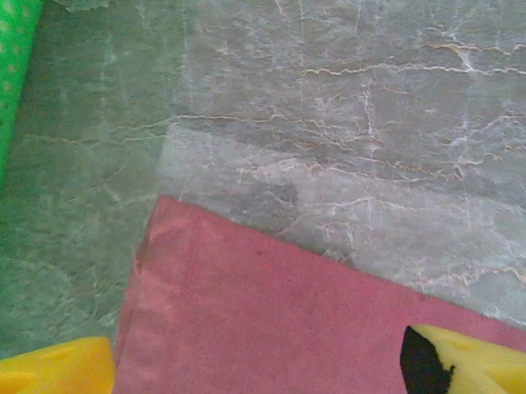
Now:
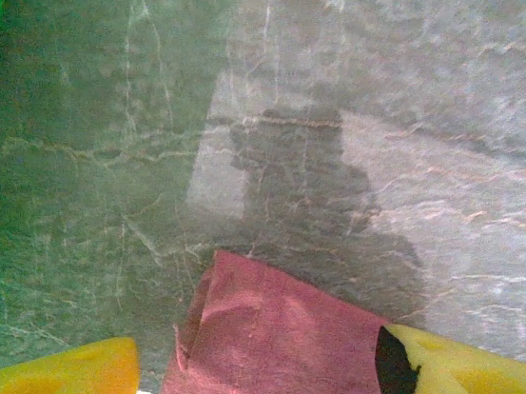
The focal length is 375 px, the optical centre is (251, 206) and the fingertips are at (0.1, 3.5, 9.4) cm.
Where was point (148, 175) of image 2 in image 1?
[115, 153]
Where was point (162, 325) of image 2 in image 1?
[125, 251]
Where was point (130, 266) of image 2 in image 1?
[104, 212]
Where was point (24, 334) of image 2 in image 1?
[30, 266]
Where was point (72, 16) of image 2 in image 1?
[69, 62]
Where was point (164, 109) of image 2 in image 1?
[125, 113]
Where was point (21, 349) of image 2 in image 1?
[28, 277]
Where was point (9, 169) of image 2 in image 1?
[26, 154]
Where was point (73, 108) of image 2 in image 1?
[68, 115]
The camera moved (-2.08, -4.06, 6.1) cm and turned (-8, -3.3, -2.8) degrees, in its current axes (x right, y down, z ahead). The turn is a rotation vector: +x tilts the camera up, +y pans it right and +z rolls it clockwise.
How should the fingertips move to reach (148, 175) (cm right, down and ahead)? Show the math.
Same point in image 1: (115, 153)
Lens distortion: small
Corrected for the turn = (115, 153) rotated by (8, 3.3, 2.8) degrees = (139, 93)
Parallax in y = 93 - 175 = -82 px
Pixels from centre = 93 - 206 = -113 px
Depth = (focal length · move down - pixels from centre · move ahead) / parallax = (375 · (-4.06) - (-113) · 6.1) / (-82) = (-1522.5 - (-689.3)) / (-82) = -833.2 / (-82) = 10.2 cm
Right of the camera = (x - centre x) · depth / focal length = (148 - 251) · 10.2 / 375 = -2.8 cm
Down from the camera = (y - centre y) · depth / focal length = (175 - 206) · 10.2 / 375 = -0.8 cm
Offset = (right, down, depth) - fingertips = (-2.8, -0.8, 10.2) - (0.1, 3.5, 9.4) = (-2.9, -4.3, 0.8) cm
Between the fingers? no
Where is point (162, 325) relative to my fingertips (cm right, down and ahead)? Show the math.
Same point in image 1: (125, 251)
Lens distortion: small
Corrected for the turn = (125, 251) rotated by (8, 3.3, 2.8) degrees = (149, 193)
Parallax in y = 193 - 325 = -132 px
Pixels from centre = 193 - 206 = -13 px
Depth = (focal length · move down - pixels from centre · move ahead) / parallax = (375 · (-4.06) - (-13) · 6.1) / (-132) = (-1522.5 - (-79.3)) / (-132) = -1443.2 / (-132) = 10.9 cm
Right of the camera = (x - centre x) · depth / focal length = (162 - 251) · 10.9 / 375 = -2.6 cm
Down from the camera = (y - centre y) · depth / focal length = (325 - 206) · 10.9 / 375 = 3.5 cm
Offset = (right, down, depth) - fingertips = (-2.6, 3.5, 10.9) - (0.1, 3.5, 9.4) = (-2.7, 0.0, 1.5) cm
Between the fingers? maybe
